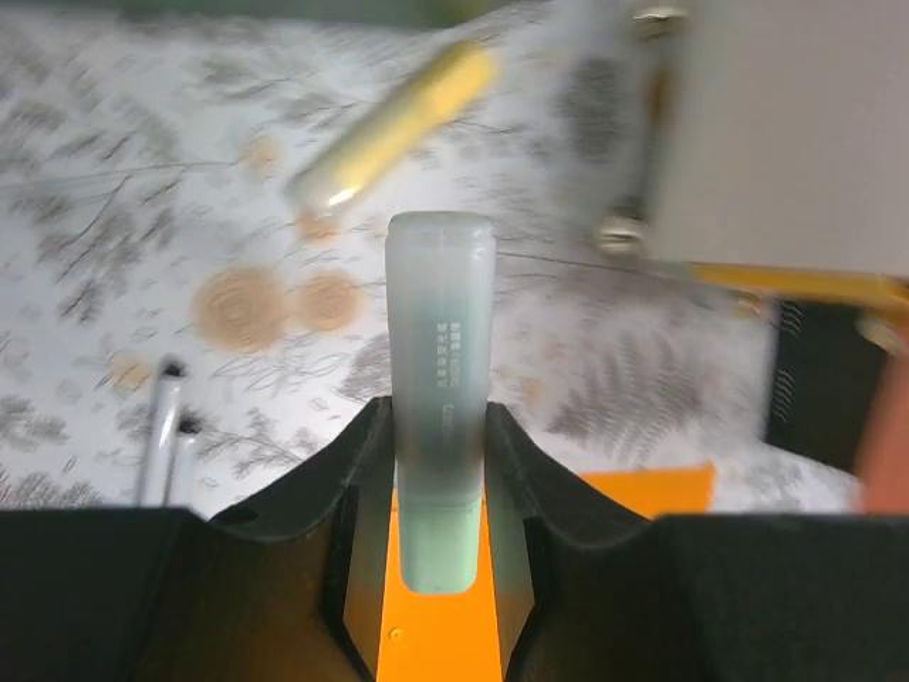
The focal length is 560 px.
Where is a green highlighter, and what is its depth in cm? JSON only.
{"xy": [441, 255], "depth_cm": 11.7}
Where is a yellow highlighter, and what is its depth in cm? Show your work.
Position in the image: (436, 93)
Edges: (298, 210), (487, 51)
Apparent size = √((487 − 298)² + (210 − 51)²) = 247 px
Actual size ≈ 11.9 cm
Depth = focal length × actual size ÷ apparent size = 560 × 11.9 ÷ 247 = 27.0 cm
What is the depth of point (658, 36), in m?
0.321
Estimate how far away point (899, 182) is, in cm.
18.3
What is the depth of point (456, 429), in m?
0.135
